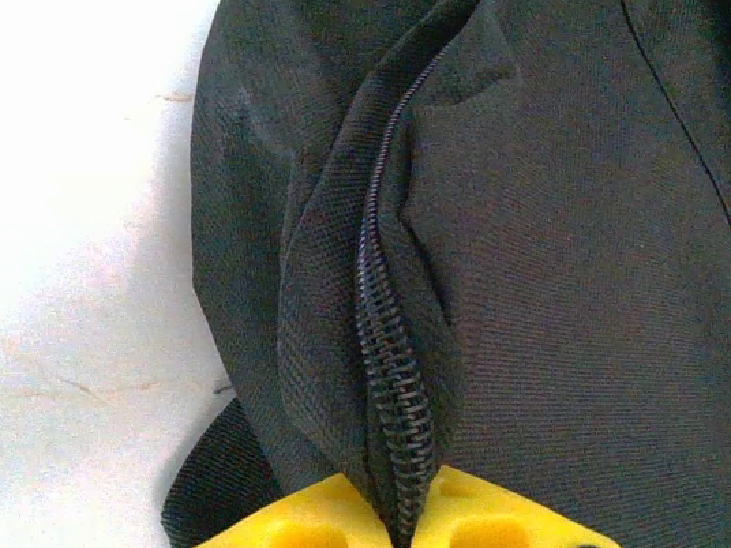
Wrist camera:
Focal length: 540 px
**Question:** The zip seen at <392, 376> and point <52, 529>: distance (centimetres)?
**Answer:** 9.9 cm

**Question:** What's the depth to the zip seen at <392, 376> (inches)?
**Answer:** 3.1 in

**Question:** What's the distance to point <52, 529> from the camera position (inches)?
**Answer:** 4.9 in

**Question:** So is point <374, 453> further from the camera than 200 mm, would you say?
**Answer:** Nope

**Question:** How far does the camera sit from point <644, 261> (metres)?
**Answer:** 0.190 m

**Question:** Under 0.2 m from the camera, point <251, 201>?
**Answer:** Yep

